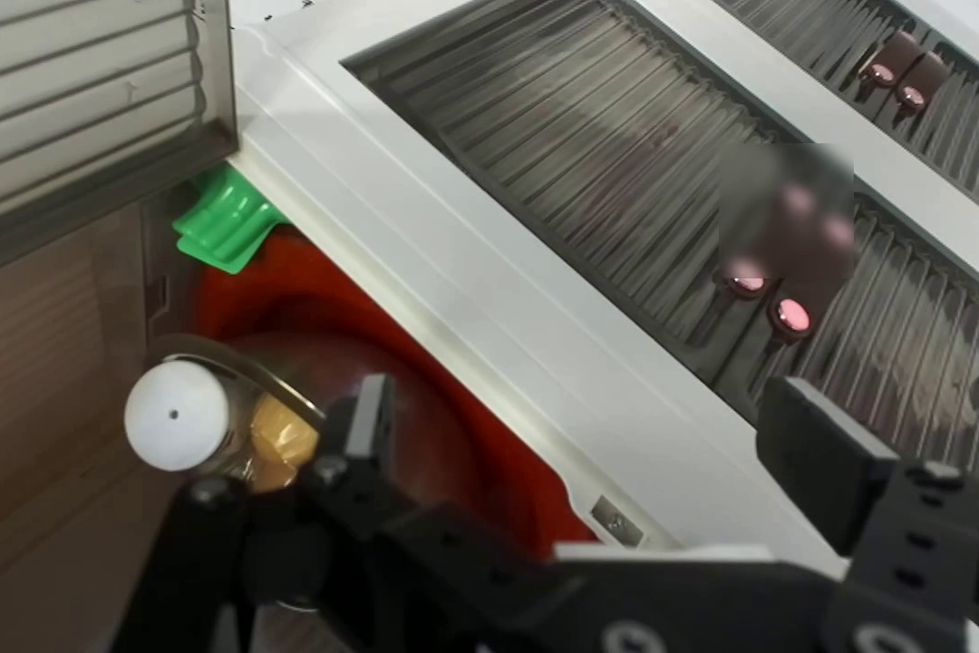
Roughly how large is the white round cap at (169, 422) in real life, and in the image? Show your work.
Physical size ~ 4.5 cm
Opposite edges: (138, 454), (215, 377)
Size in pixels = sqrt((215 - 138)**2 + (454 - 377)**2) = 109 px
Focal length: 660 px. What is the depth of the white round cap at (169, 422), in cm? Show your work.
Depth = focal length * physical size / size in pixels = 660 * 4.5 / 109 = 27.2 cm
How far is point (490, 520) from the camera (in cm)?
31.2
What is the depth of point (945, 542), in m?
0.091
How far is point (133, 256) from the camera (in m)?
0.317
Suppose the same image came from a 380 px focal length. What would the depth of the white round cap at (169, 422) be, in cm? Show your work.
Depth = focal length * physical size / size in pixels = 380 * 4.5 / 109 = 15.7 cm
